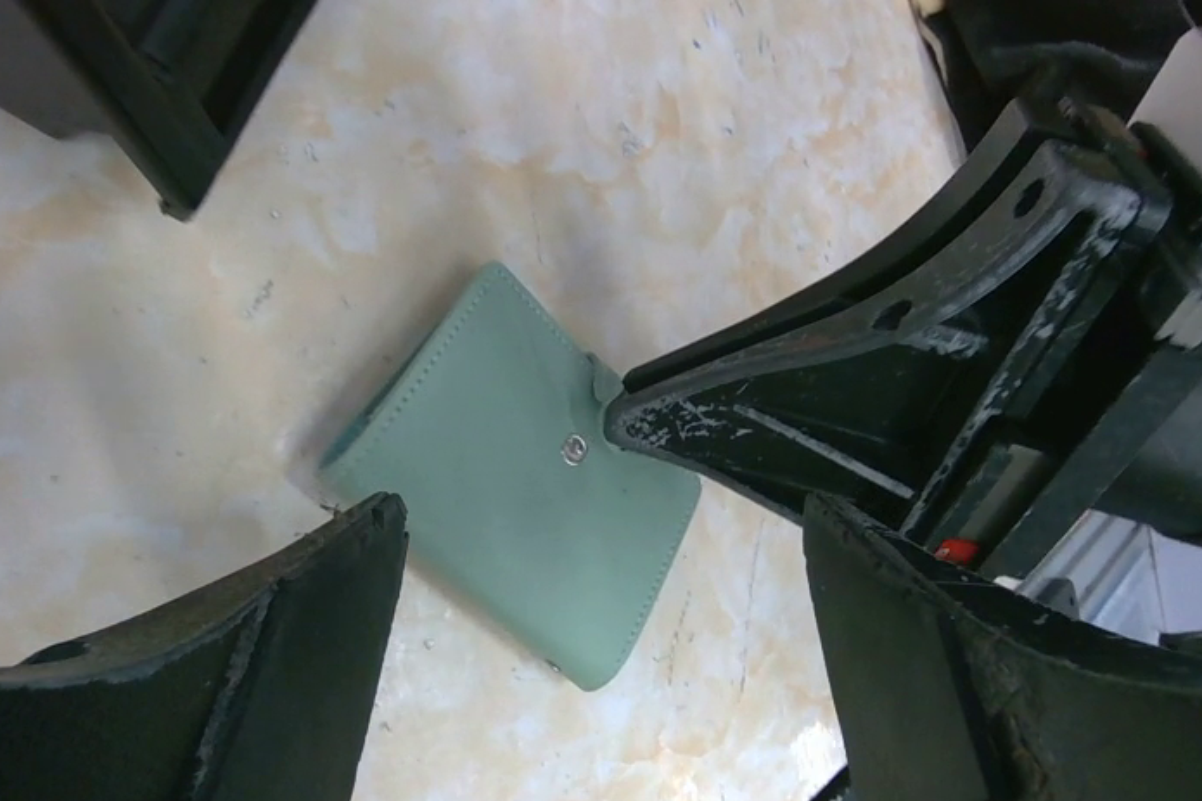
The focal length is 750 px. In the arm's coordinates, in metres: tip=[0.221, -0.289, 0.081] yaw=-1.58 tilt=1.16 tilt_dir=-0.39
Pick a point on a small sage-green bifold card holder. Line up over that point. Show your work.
Small sage-green bifold card holder: at (545, 514)
Where the gripper would land: (460, 516)
Gap right in the picture: about 0.027 m
Gap up in the picture: about 0.000 m
Picture right, in the arm's axes = (cos(yaw), sin(yaw)) = (cos(-1.58), sin(-1.58)) = (-0.009, -1.000)
Picture up, in the arm's axes = (-sin(yaw), cos(yaw)) = (1.000, -0.009)
Move = gap right * picture right + gap up * picture up = 0.027 * (-0.009, -1.000) + 0.000 * (1.000, -0.009) = (0.000, -0.027) m
New position = tip + move = (0.221, -0.289) + (0.000, -0.027) = (0.221, -0.316) m
Distance to move = sqrt(0.000^2 + (-0.027)^2) = 0.027 m
Lined up before the move (within 0.02 m)? 0.027 >= 0.02, so no
